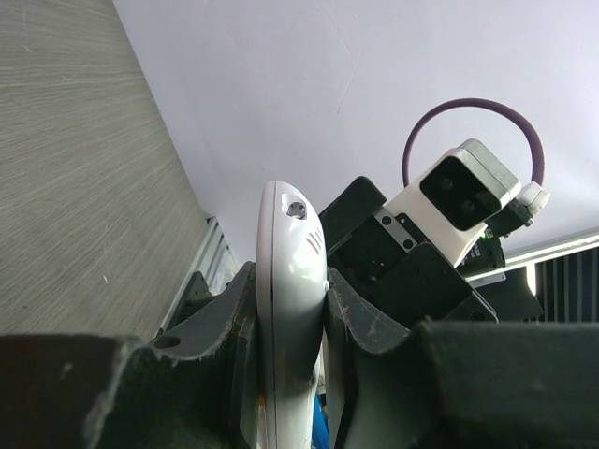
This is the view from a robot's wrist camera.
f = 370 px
Operator: Does the gap between the lens and the spot at (331, 287) exceed 6.7 centimetres?
Robot: yes
Operator: I need to know which of the remote near (290, 281) and the spot at (153, 24) is farther from the camera.
Robot: spot at (153, 24)
Operator: Is the spot at (570, 227) or the spot at (231, 355) the nearer one?
Robot: spot at (231, 355)
Operator: Camera distance of the spot at (403, 218), in cm?
Robot: 23.5
Operator: Answer this for the image: the spot at (445, 90) closer to the camera than the spot at (469, 190)?
Robot: no
Operator: What distance is there between the remote near (290, 281) and the spot at (403, 218), in cm?
Robot: 15.7
